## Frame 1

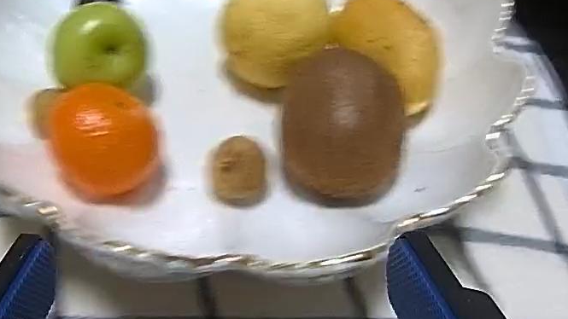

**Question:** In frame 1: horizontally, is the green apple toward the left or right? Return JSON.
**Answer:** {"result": "left"}

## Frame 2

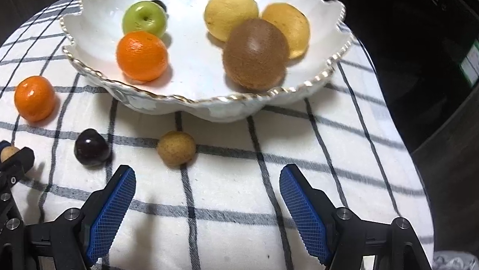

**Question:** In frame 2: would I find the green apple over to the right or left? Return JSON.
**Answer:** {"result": "left"}

